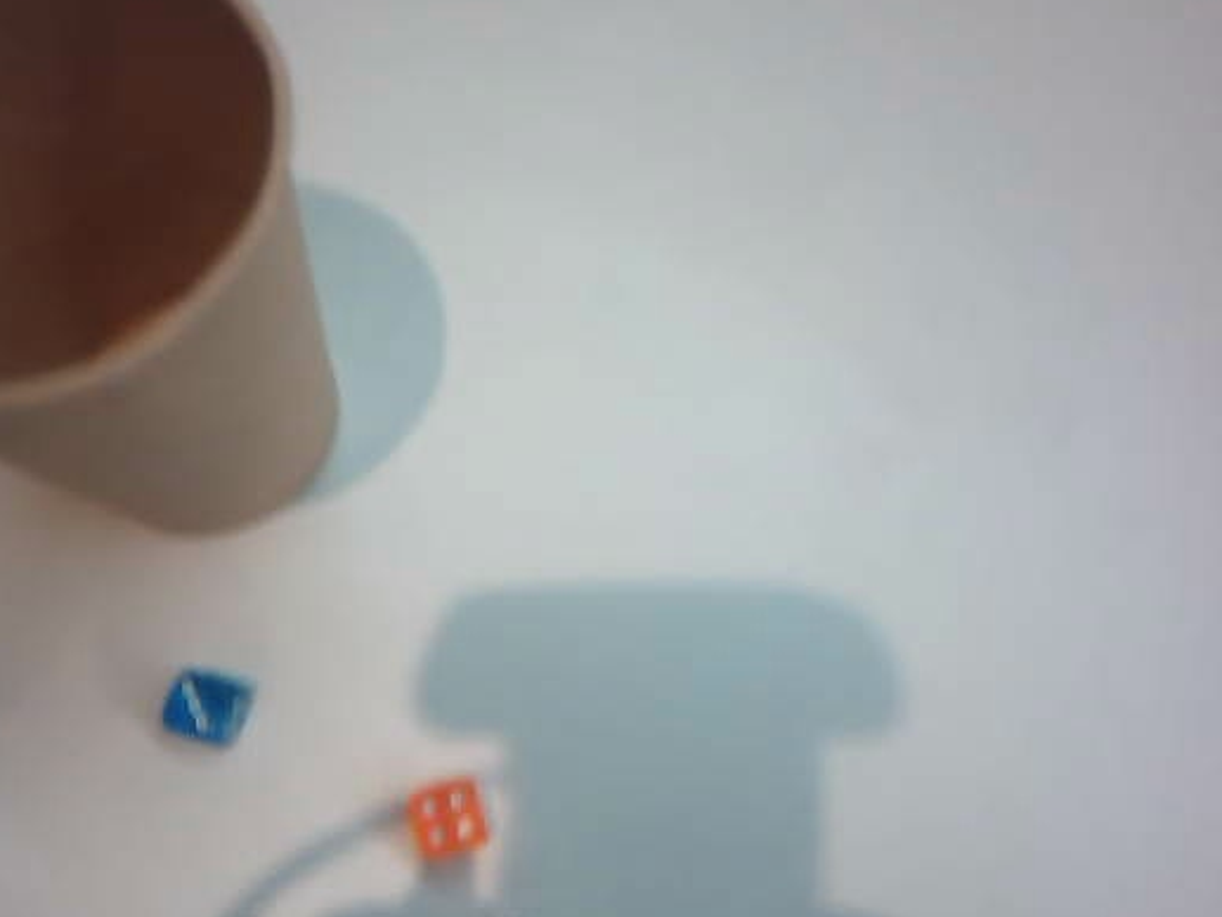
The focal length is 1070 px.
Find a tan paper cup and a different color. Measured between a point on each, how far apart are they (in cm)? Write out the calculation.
Tan paper cup: pixel (41, 251), depth ≈ 19.6 cm
Different color: pixel (450, 823), depth ≈ 18.7 cm
Difference across the image ≈ 12.6 cm
Depth difference = 19.6 − 18.7 = 0.9 cm
Distance = √(difference across the image² + depth difference²) = √(12.6² + 0.9²) = 12.6 cm
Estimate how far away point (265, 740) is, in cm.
20.4
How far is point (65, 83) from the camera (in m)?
0.170
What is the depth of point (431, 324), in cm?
22.8
